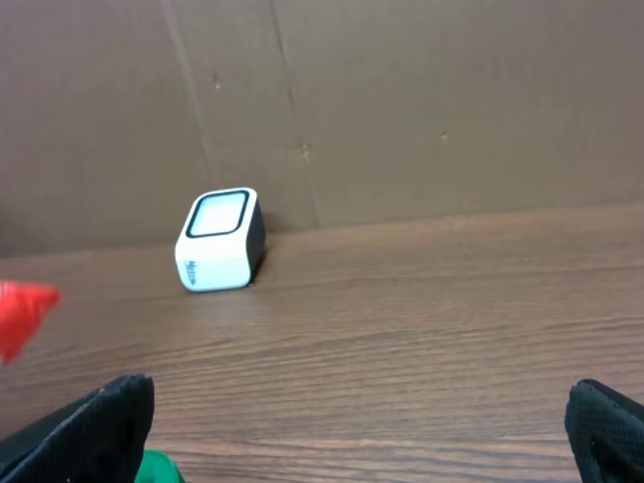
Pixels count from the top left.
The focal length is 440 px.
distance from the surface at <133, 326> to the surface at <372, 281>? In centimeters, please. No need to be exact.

about 27cm

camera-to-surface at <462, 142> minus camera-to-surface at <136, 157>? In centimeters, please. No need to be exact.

about -12cm

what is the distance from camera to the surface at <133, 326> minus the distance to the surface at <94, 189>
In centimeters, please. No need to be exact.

about -21cm

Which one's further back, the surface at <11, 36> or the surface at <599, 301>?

the surface at <11, 36>

